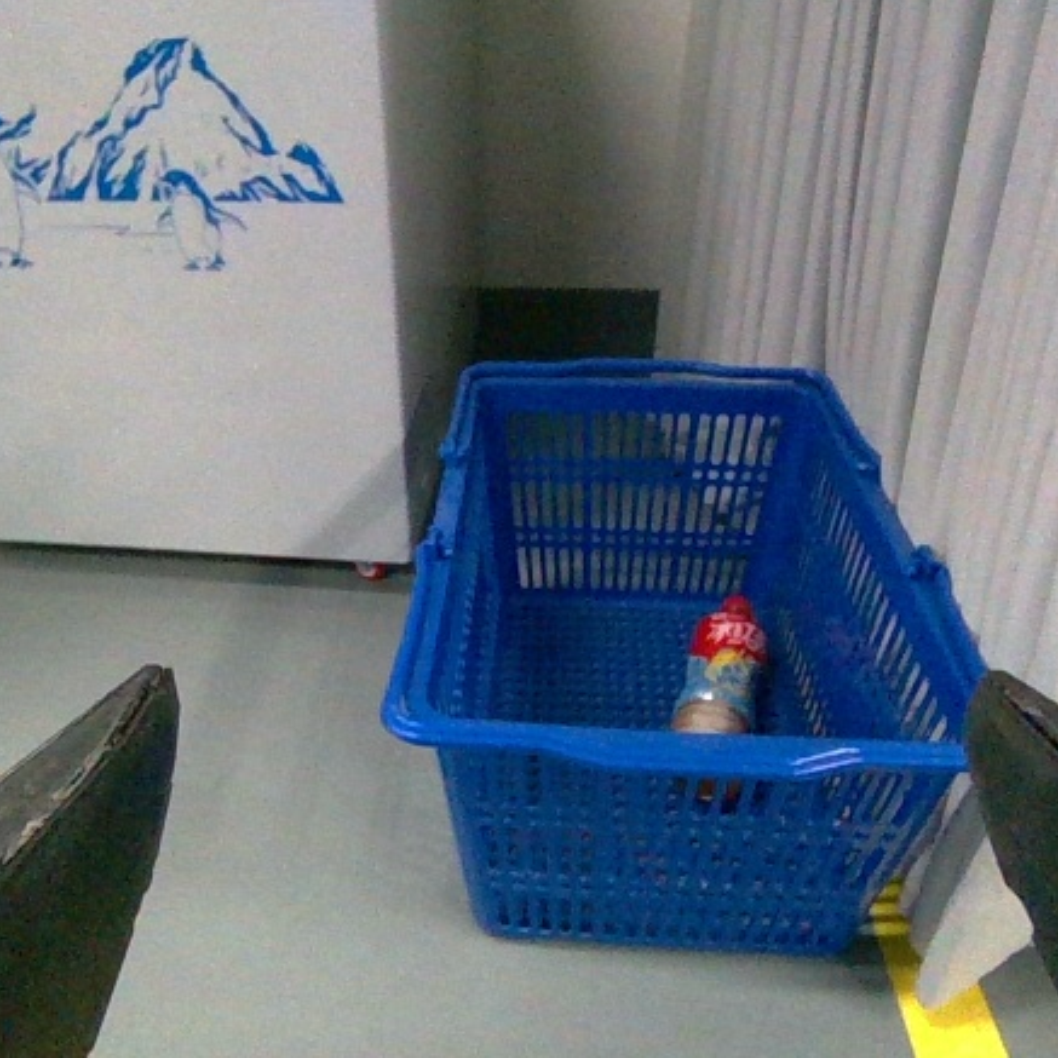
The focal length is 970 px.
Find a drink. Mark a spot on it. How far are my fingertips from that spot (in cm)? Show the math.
Where the fingertips would meet: pixel (560, 705), depth ≈ 10.0 cm
Drink: pixel (722, 671), depth ≈ 76.5 cm
Ahead = object depth - fingertip depth = 76.5 - 10.0 = 66.5 cm
Right of the fingertips ≈ 18.1 cm
Down from the fingertips ≈ 12.3 cm
Total distance = √(ahead² + right² + down²) = √(66.5² + 18.1² + 12.3²) = 70.0 cm
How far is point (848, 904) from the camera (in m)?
0.597
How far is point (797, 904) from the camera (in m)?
0.605
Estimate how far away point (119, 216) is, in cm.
81.7
